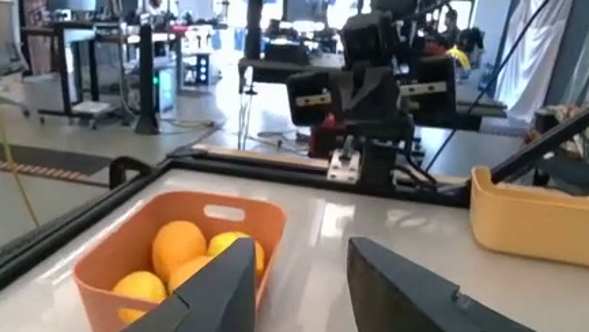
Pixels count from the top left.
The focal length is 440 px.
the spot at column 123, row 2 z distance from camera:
4.74 meters
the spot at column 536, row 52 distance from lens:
4.27 meters
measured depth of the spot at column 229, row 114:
4.86 meters
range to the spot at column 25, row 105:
4.63 meters
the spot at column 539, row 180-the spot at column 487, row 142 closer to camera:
the spot at column 539, row 180
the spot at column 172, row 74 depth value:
4.93 meters
